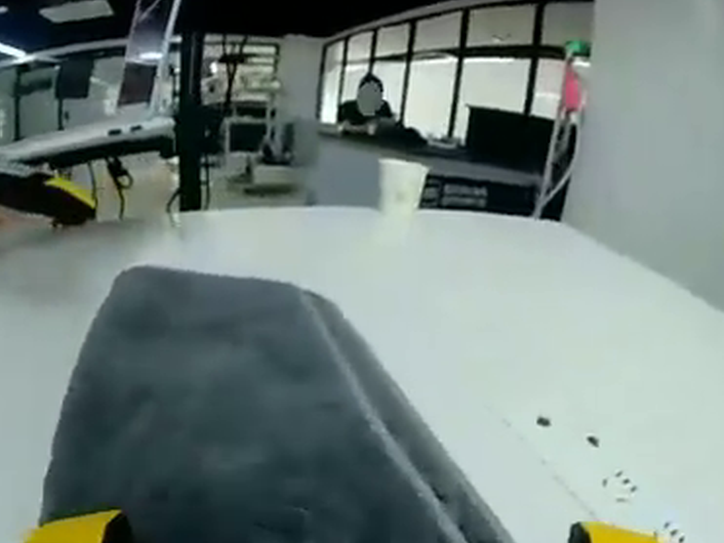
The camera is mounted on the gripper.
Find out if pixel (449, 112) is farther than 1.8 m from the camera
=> Yes.
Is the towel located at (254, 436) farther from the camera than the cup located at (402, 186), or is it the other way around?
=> cup
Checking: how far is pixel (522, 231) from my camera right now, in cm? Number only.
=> 69.5
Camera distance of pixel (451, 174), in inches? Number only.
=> 84.6
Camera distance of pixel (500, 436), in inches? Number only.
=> 7.9
